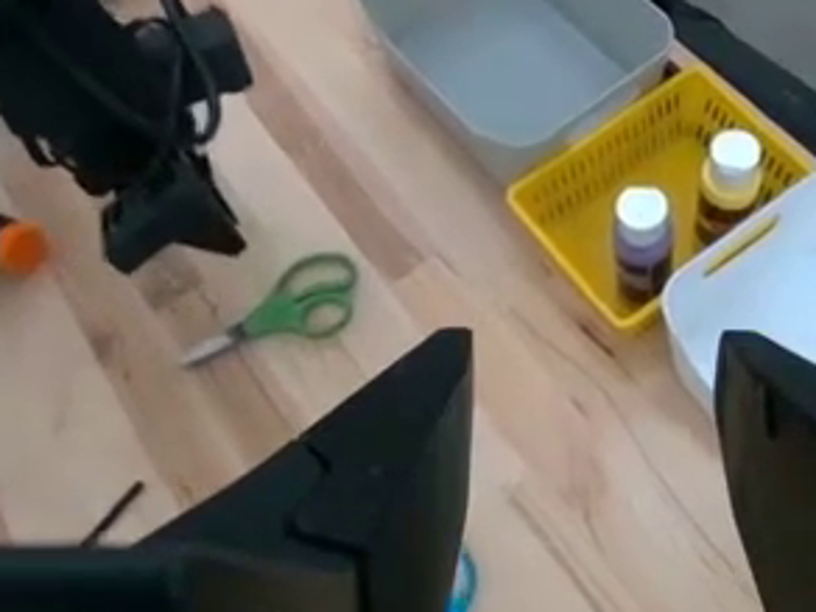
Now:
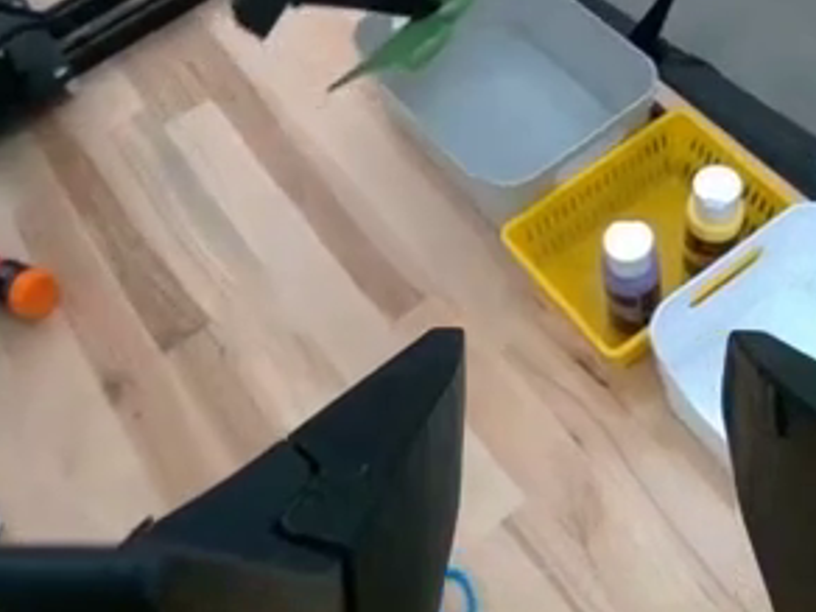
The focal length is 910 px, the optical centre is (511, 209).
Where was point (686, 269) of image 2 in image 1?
[699, 237]
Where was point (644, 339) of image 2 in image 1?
[654, 309]
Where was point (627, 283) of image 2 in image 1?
[639, 252]
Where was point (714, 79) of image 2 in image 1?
[718, 32]
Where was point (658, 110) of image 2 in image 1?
[672, 69]
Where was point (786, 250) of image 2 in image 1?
[803, 219]
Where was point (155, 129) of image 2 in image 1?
hidden
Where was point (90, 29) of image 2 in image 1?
out of view
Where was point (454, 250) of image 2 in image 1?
[455, 210]
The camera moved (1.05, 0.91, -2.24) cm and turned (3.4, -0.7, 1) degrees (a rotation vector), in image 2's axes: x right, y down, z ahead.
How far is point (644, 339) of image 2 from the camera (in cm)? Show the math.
In image 1: (654, 309)
Lens distortion: small
Without the rotation = (654, 309) rotated by (-3.4, 0.7, -1) degrees = (669, 362)
Disparity in x = 669 - 644 = 25 px
Pixels from centre = 669 - 511 = 158 px
Depth = (focal length * move right - pixels from centre * move ahead) / disparity = (910 * 1.05 - 158 * (-2.24)) / 25 = (955.5 - (-353.92)) / 25 = 1309.42 / 25 = 52.4 cm
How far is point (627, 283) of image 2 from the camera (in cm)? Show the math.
In image 1: (639, 252)
Lens distortion: small
Without the rotation = (639, 252) rotated by (-3.4, 0.7, -1) degrees = (652, 304)
Disparity in x = 652 - 627 = 25 px
Pixels from centre = 652 - 511 = 141 px
Depth = (focal length * move right - pixels from centre * move ahead) / disparity = (910 * 1.05 - 141 * (-2.24)) / 25 = (955.5 - (-315.84)) / 25 = 1271.34 / 25 = 50.9 cm
